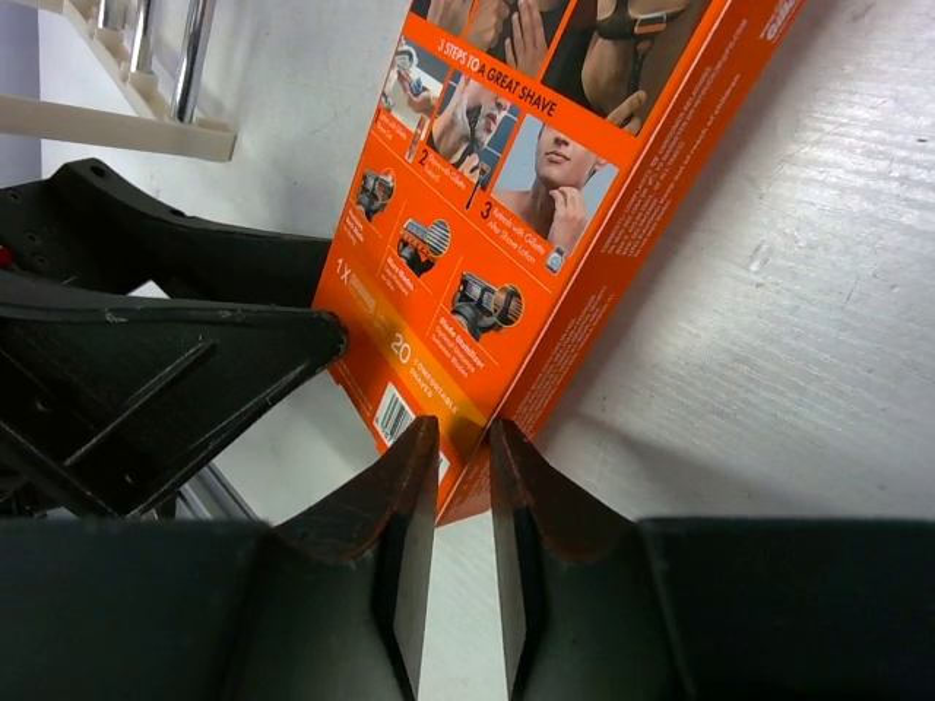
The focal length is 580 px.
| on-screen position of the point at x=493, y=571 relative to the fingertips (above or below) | Below |
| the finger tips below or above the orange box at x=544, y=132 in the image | Below |
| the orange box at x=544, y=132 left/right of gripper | Right |
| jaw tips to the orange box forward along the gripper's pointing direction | 4 centimetres |
